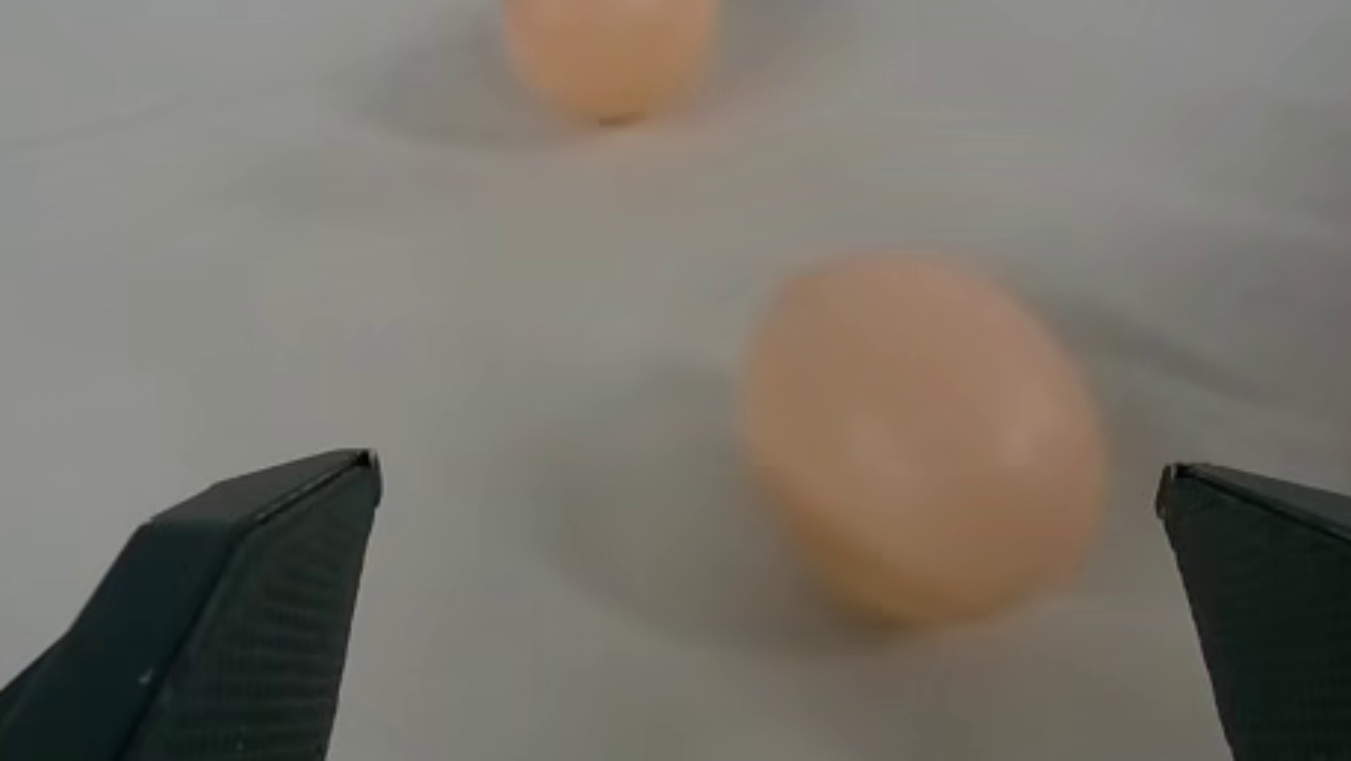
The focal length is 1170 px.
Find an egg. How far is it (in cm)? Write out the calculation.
Position in the image: (918, 426)
Edges: (771, 508), (1069, 359)
Span in pixels = √((1069 - 771)² + (508 - 359)²) = 333 px
Actual span ≈ 3.9 cm
Distance from the camera = focal length · actual span / span in pixels = 1170 · 3.9 / 333 = 13.7 cm
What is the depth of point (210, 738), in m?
0.067
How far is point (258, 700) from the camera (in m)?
0.074
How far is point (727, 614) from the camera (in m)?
0.133
